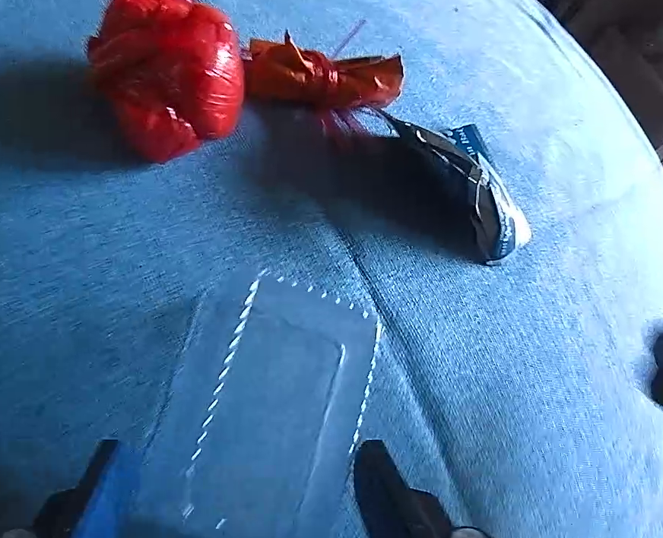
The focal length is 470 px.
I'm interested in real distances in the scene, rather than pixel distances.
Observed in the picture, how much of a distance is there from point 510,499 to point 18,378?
7.73 inches

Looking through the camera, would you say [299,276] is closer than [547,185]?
Yes

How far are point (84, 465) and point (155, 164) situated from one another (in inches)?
4.56

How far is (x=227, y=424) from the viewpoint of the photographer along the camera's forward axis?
142 millimetres

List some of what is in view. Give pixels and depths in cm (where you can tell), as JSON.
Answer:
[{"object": "knotted red plastic bag", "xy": [167, 67], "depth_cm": 15.0}, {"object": "crumpled orange wrapper", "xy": [319, 74], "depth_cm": 19.6}, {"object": "dark blue snack wrapper", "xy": [460, 185]}, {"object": "clear plastic blister tray", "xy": [270, 409]}]

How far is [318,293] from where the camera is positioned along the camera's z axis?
175 mm

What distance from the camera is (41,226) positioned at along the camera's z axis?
0.144 meters

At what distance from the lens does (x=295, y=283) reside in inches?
6.81

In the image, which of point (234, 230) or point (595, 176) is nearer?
point (234, 230)

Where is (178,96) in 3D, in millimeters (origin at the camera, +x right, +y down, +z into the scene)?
(-52, -63, 154)

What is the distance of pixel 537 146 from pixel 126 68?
0.255 metres

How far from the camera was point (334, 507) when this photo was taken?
14.4 centimetres

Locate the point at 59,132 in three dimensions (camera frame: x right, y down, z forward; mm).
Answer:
(-108, -60, 163)

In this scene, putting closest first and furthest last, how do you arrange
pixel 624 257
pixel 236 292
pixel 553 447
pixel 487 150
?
pixel 236 292 < pixel 553 447 < pixel 487 150 < pixel 624 257

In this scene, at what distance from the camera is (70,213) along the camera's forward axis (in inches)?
5.92

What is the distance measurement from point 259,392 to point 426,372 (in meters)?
0.069

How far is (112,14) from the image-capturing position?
0.150 metres

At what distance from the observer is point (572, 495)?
18.7 centimetres
